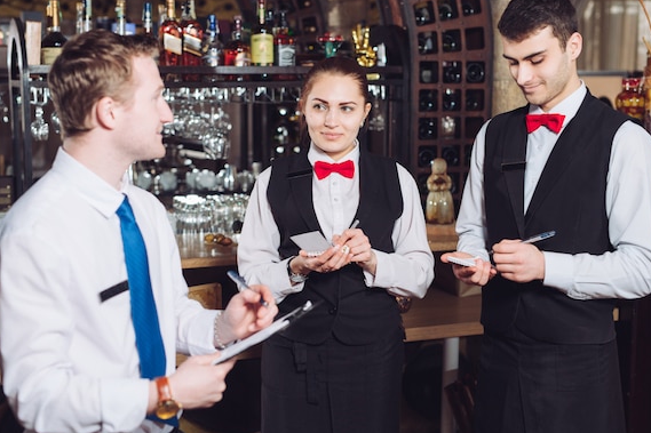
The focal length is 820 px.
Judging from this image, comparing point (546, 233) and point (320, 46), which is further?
point (320, 46)

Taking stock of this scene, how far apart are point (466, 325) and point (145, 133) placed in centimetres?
196

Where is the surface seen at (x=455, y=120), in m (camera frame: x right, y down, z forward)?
(0.65, -0.48, 4.08)

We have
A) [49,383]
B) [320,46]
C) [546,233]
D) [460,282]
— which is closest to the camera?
[49,383]

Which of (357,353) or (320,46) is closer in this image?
(357,353)

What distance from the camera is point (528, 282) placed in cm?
217

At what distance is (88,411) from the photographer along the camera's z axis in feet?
4.47

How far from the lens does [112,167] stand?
5.13 ft

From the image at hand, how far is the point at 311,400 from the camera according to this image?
234 centimetres

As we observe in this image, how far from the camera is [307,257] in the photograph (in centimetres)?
219

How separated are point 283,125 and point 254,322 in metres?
3.75

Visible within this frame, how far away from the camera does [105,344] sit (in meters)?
1.50

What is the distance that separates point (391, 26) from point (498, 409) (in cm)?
225

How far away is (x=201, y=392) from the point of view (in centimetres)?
144

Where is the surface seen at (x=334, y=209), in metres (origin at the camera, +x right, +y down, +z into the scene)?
(0.03, -0.02, 2.41)

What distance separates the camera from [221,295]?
314cm

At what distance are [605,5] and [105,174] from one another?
31.7 ft

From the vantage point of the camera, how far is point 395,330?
2.44 m

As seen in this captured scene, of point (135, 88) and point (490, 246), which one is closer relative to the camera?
point (135, 88)

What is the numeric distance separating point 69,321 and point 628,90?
9.52 ft

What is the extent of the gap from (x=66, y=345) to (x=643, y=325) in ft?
7.21

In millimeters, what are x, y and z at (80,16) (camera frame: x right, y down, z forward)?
(-1105, -904, 3696)

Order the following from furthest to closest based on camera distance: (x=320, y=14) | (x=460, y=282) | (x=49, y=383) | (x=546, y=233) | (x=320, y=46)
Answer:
(x=320, y=14) → (x=320, y=46) → (x=460, y=282) → (x=546, y=233) → (x=49, y=383)
